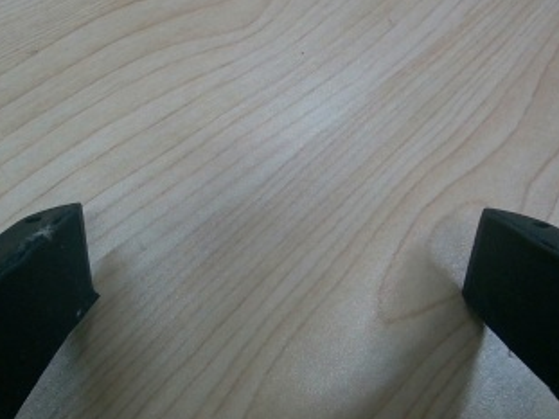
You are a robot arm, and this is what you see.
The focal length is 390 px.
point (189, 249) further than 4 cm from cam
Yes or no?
Yes.
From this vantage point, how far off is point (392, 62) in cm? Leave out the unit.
13.4
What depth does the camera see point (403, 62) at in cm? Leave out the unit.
13.4
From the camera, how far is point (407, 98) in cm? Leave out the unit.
12.8
